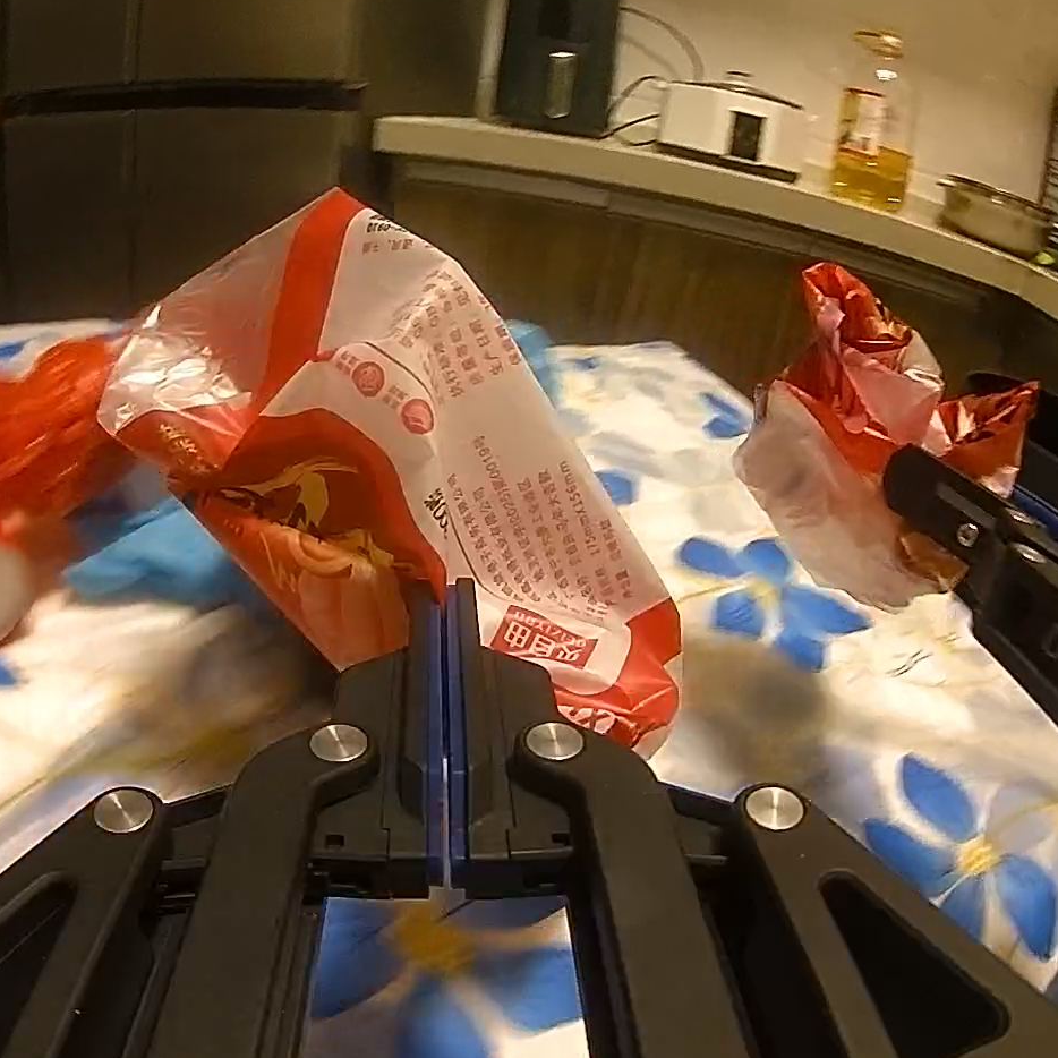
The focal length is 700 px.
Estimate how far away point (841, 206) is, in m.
0.792
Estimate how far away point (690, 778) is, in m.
0.210
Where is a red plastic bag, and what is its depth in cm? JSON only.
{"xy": [332, 397], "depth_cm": 12.5}
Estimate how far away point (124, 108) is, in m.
0.907
